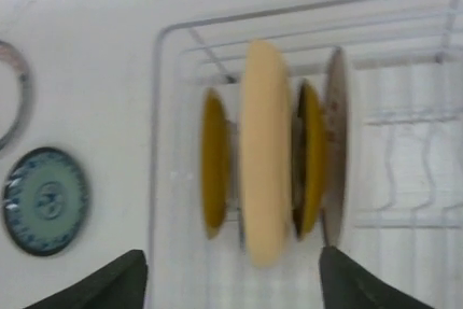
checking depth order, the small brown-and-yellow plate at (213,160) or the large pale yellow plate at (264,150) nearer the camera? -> large pale yellow plate
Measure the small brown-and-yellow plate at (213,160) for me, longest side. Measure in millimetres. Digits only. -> 131
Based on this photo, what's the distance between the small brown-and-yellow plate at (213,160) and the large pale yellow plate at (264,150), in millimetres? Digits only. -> 91
